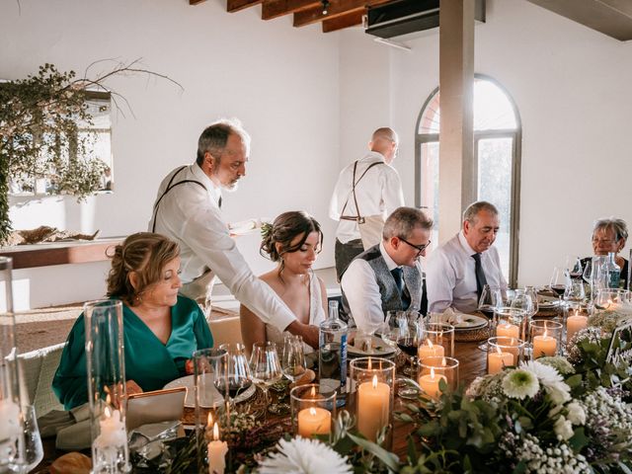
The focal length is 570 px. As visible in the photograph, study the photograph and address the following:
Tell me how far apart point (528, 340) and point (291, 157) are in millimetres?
6665

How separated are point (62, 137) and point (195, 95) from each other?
73.2 inches

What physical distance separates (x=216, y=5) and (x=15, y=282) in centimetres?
411

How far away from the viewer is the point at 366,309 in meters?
2.85

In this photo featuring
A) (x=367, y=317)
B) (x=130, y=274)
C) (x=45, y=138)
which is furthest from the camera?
(x=45, y=138)

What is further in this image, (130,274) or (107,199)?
(107,199)

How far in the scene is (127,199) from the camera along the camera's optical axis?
6.61m

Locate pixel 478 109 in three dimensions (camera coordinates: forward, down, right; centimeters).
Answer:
(705, -157, 199)

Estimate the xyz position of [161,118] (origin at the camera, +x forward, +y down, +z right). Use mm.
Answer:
(6848, -1408, -1844)

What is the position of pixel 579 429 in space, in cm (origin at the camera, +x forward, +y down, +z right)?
(113, 38, 52)

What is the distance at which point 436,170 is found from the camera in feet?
25.2

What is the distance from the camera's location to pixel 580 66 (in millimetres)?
6086

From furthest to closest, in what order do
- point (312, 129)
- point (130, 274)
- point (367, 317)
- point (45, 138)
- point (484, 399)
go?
1. point (312, 129)
2. point (45, 138)
3. point (367, 317)
4. point (130, 274)
5. point (484, 399)

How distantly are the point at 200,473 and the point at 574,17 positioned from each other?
4.97m

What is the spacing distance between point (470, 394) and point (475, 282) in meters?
2.23

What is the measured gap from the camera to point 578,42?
607 cm

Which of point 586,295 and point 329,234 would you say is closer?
point 586,295

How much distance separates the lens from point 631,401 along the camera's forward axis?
158 cm

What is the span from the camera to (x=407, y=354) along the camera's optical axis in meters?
1.94

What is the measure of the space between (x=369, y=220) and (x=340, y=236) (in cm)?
40

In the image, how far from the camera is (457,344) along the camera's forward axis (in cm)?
231

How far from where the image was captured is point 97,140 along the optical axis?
6203mm

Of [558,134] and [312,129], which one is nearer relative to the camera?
[558,134]
